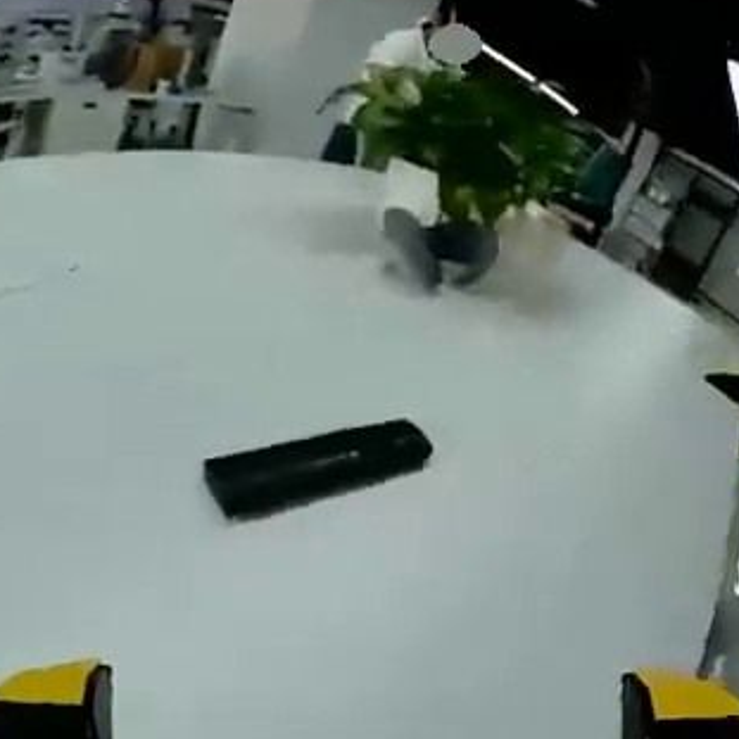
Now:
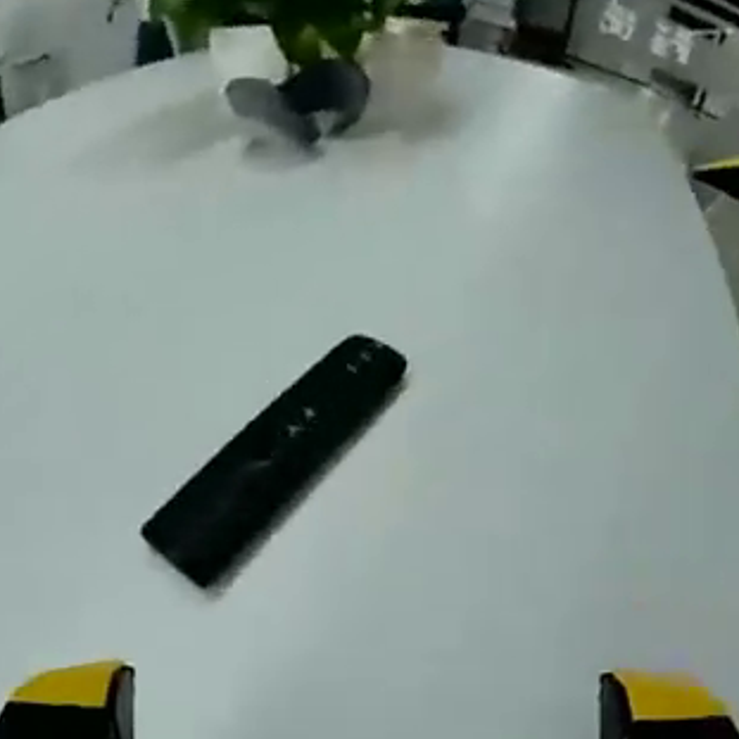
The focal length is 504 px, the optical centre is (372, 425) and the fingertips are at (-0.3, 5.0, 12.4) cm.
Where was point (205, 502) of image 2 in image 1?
[256, 467]
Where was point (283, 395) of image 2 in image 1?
[341, 432]
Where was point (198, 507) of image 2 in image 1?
[250, 467]
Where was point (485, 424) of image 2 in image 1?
[476, 516]
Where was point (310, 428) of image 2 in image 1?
[349, 461]
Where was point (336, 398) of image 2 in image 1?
[376, 451]
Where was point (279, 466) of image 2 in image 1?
[317, 470]
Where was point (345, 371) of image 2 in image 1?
[391, 440]
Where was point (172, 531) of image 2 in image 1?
[227, 471]
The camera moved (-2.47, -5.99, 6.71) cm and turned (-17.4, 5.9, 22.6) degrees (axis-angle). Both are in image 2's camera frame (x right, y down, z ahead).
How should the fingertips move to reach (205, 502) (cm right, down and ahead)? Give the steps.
Same point in image 1: (256, 467)
Lens distortion: small
With the camera's turn undone = (256, 467) rotated by (17.4, -5.9, -22.6) degrees = (195, 369)
Shift in y = 369 - 502 = -133 px
Pixels from centre = 369 - 425 = -56 px
Depth = (focal length * move down - pixels from centre * move ahead) / shift = (504 * (-5.99) - (-56) * 6.71) / (-133) = (-3018.96 - (-375.76)) / (-133) = -2643.2 / (-133) = 19.9 cm
Right of the camera ~ -6.9 cm
Down from the camera ~ 3.2 cm
From the fingertips = (right, down, depth) - fingertips = (-6.9, 3.2, 19.9) - (-0.3, 5.0, 12.4) = (-6.6, -1.8, 7.5) cm
If I closed now, would that point be between the fingertips? no
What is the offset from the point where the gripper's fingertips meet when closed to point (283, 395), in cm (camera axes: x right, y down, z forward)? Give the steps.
Same point in image 1: (341, 432)
Lens distortion: small
With the camera's turn undone = (341, 432) rotated by (17.4, -5.9, -22.6) degrees = (261, 301)
Shift in y = 301 - 395 = -94 px
Pixels from centre = 301 - 425 = -124 px
Depth = (focal length * move down - pixels from centre * move ahead) / shift = (504 * (-5.99) - (-124) * 6.71) / (-94) = (-3018.96 - (-832.04)) / (-94) = -2186.92 / (-94) = 23.3 cm
Right of the camera = (x - centre x) * depth / focal length = (283 - 372) * 23.3 / 504 = -4.1 cm
Down from the camera = (y - centre y) * depth / focal length = (395 - 425) * 23.3 / 504 = -1.4 cm
From the fingertips = (right, down, depth) - fingertips = (-4.1, -1.4, 23.3) - (-0.3, 5.0, 12.4) = (-3.8, -6.4, 10.9) cm
If I closed now, would that point be between the fingertips? no
